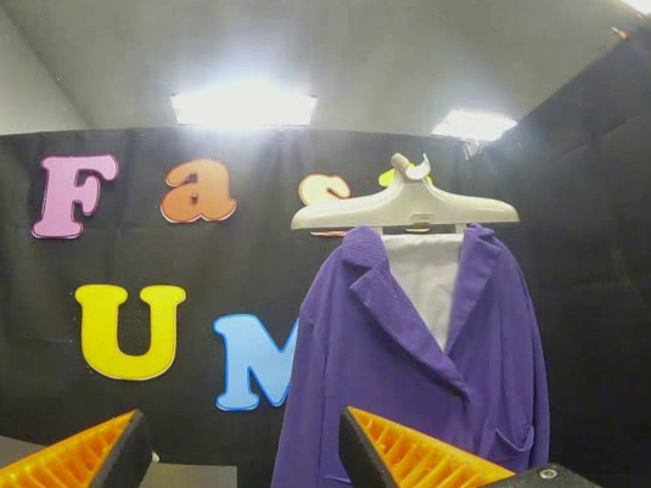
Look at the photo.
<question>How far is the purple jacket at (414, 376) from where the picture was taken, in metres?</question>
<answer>approx. 0.49 m</answer>
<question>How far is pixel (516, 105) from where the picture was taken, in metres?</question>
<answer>approx. 3.13 m</answer>
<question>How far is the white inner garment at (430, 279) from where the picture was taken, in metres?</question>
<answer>approx. 0.56 m</answer>
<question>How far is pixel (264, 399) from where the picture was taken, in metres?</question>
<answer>approx. 0.98 m</answer>
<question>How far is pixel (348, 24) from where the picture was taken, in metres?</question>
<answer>approx. 2.05 m</answer>
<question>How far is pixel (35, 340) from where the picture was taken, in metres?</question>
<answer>approx. 0.82 m</answer>
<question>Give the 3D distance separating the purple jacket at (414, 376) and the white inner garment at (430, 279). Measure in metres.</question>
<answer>approx. 0.16 m</answer>
